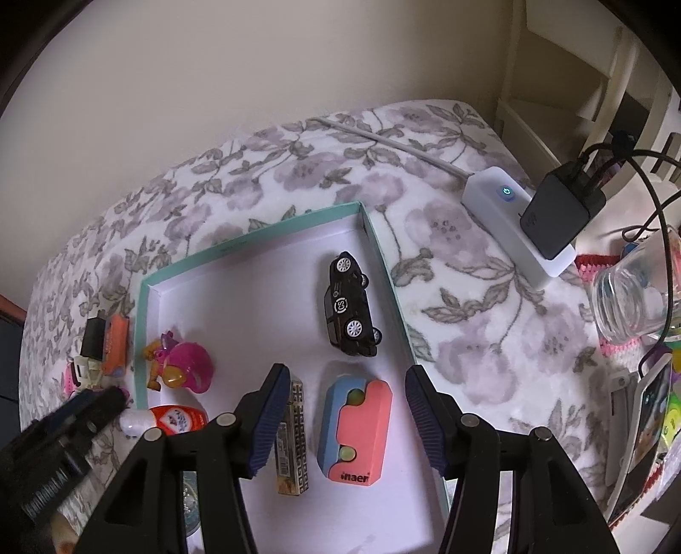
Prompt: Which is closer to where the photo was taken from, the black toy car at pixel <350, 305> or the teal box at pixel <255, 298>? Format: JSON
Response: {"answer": "black toy car"}

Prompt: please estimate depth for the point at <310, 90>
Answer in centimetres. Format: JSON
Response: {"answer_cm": 28.6}

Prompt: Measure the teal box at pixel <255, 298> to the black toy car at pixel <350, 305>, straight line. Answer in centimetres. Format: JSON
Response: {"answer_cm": 9.2}

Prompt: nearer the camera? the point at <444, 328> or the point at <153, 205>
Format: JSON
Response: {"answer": "point at <444, 328>"}

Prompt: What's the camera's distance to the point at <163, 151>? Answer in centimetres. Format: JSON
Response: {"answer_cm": 30.7}

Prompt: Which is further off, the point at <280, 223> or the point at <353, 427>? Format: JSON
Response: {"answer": "point at <280, 223>"}

